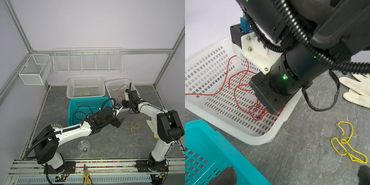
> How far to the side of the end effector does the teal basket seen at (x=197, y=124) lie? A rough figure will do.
Left 17cm
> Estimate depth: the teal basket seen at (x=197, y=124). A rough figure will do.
Roughly 23cm
